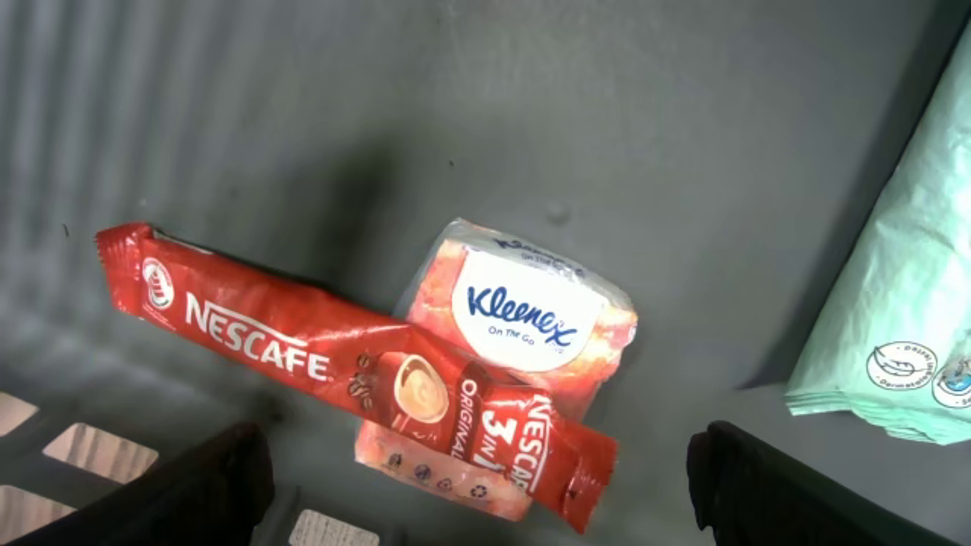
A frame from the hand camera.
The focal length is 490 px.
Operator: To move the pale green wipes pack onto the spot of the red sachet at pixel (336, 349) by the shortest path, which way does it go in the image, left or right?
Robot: left
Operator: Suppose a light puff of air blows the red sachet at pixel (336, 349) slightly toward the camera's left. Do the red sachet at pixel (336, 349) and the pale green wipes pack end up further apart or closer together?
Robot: further apart
